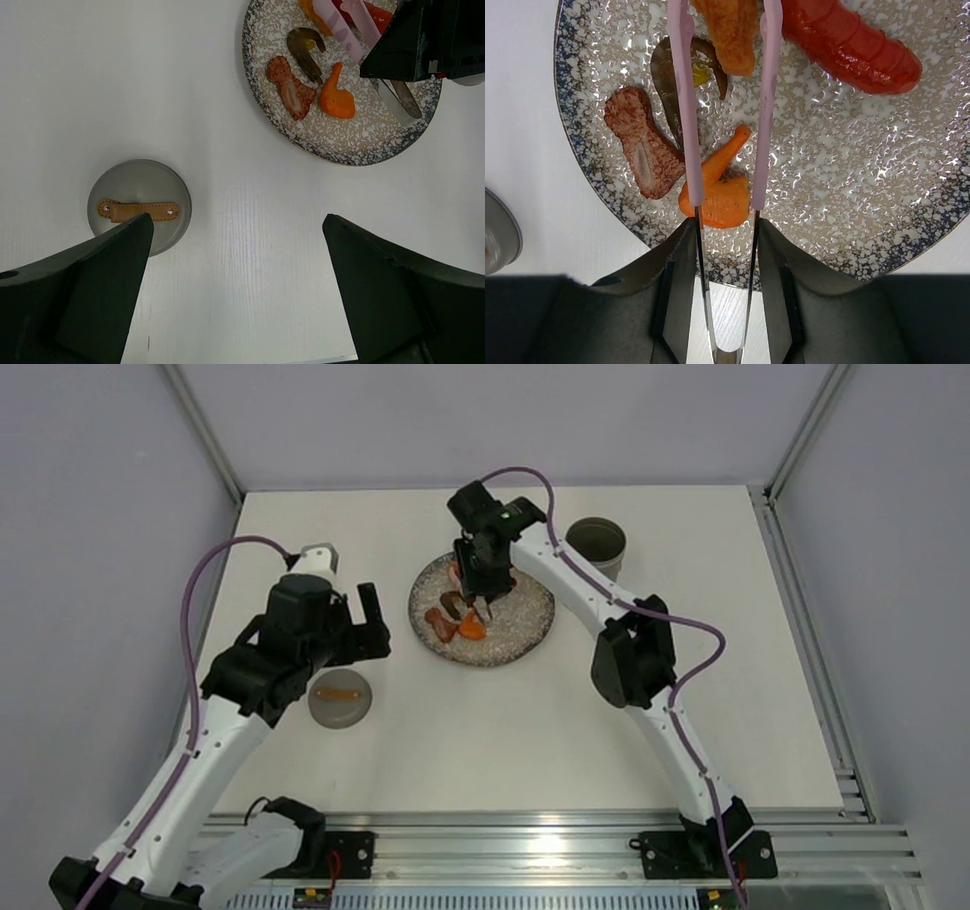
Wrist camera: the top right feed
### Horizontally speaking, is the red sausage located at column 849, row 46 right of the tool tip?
Yes

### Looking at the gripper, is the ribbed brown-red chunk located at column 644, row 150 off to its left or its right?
Left, no doubt.

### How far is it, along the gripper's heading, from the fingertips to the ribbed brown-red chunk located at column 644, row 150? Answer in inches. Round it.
3 inches ahead.

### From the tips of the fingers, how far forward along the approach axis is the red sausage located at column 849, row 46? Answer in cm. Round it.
6 centimetres.

